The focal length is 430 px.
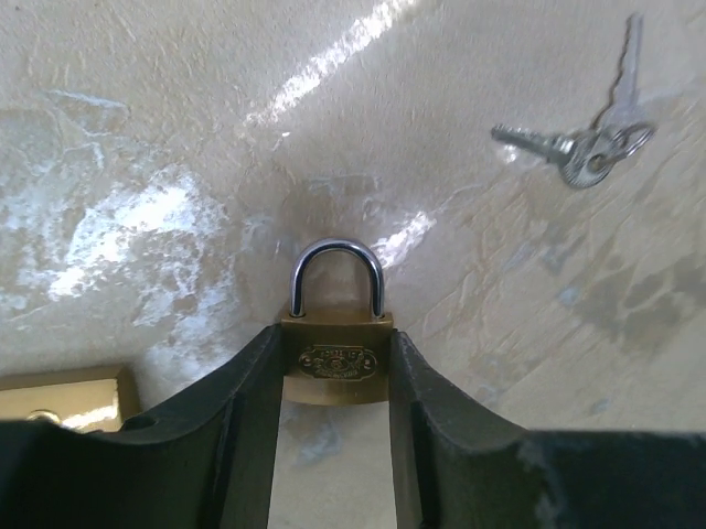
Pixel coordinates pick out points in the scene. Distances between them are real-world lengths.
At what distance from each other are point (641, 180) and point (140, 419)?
0.173 metres

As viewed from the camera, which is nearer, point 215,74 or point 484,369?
point 215,74

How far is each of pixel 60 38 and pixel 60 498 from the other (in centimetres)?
13.3

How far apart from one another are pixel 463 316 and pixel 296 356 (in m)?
0.063

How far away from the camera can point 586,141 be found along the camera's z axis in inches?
5.78

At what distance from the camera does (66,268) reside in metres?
0.137

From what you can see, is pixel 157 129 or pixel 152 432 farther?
pixel 157 129

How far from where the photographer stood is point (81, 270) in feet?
0.451

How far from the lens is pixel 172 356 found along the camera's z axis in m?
0.149

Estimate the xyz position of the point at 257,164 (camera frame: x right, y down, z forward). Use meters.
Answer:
(-0.033, -0.033, 0.137)

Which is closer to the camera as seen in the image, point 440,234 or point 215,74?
point 215,74

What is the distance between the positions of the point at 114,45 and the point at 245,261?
0.073 m

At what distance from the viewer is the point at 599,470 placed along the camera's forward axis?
3.1 centimetres

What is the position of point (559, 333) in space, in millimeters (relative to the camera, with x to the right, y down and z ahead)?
(78, 26, 167)

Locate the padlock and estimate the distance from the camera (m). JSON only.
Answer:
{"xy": [335, 362], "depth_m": 0.143}

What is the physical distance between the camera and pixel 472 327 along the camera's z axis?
16.1 cm

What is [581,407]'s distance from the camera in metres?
0.177

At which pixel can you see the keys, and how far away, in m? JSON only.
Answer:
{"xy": [590, 152], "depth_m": 0.148}

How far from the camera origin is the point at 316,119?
13.6cm
